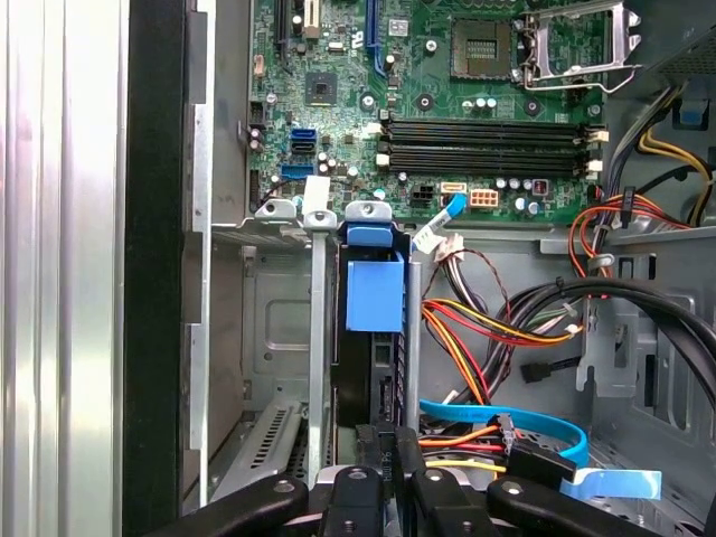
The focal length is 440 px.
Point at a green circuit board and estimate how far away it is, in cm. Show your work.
Pixel: (314, 84)
Edges: (252, 110), (600, 110)
Size in pixels = 600 − 252 = 348 px
True size ≈ 24.0 cm
Distance = focal length × true size ÷ size in pixels = 440 × 24.0 ÷ 348 = 30.3 cm
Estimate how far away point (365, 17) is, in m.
0.301
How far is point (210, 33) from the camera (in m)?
0.153
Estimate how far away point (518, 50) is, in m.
0.305
